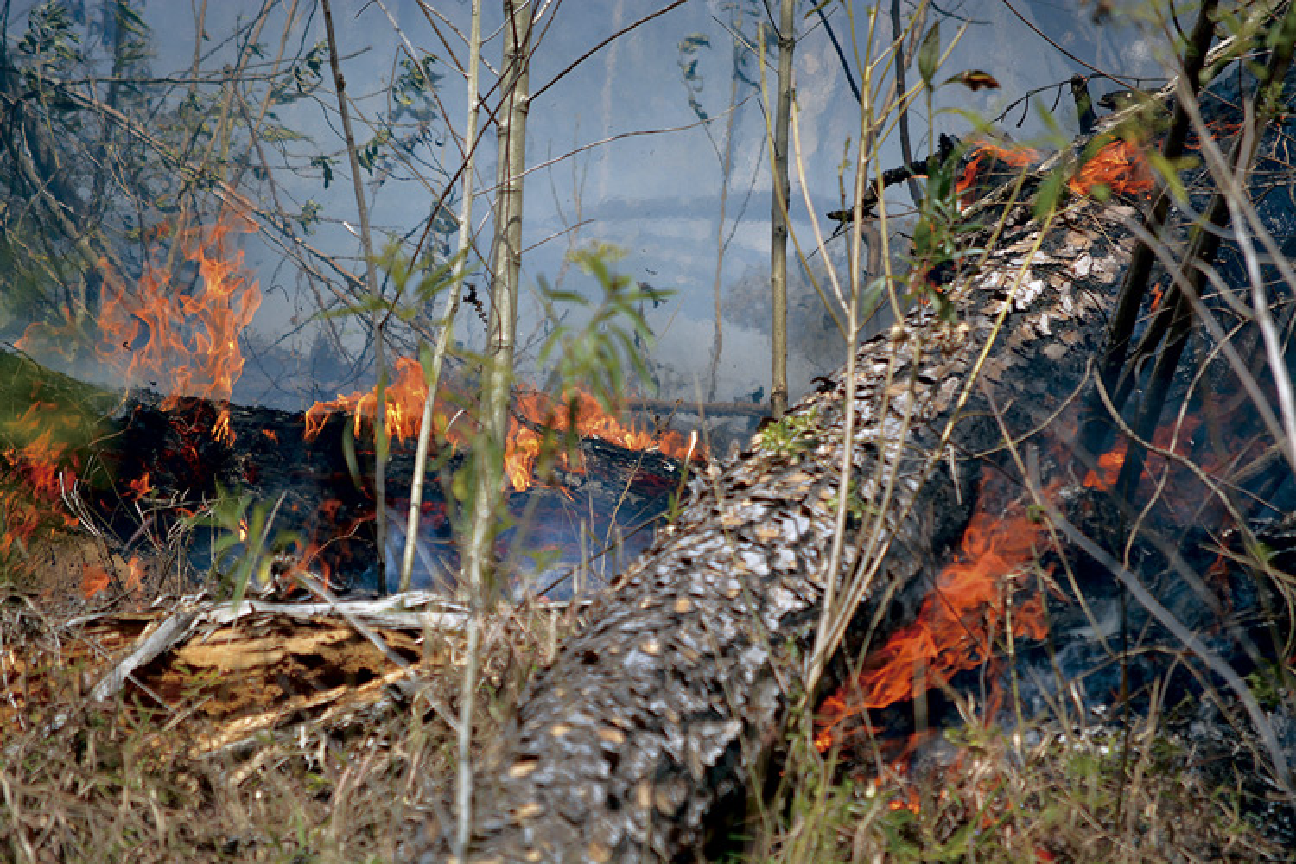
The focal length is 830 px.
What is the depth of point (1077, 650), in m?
1.924
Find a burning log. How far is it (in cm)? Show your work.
Location: (766, 562)
Opposite edges: (501, 857), (1113, 209)
Size in pixels = √((1113 − 501)² + (857 − 209)²) = 891 px
Actual size ≈ 139.4 cm
Distance = focal length × actual size ÷ size in pixels = 830 × 139.4 ÷ 891 = 129.9 cm
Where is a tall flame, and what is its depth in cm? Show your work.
Location: (951, 619)
Opposite edges: (823, 750), (1041, 526)
Size in pixels = √((1041 − 823)² + (750 − 526)²) = 313 px
Actual size ≈ 59.2 cm
Distance = focal length × actual size ÷ size in pixels = 830 × 59.2 ÷ 313 = 157.0 cm
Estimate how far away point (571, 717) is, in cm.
105.6
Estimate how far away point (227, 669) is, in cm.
139.6
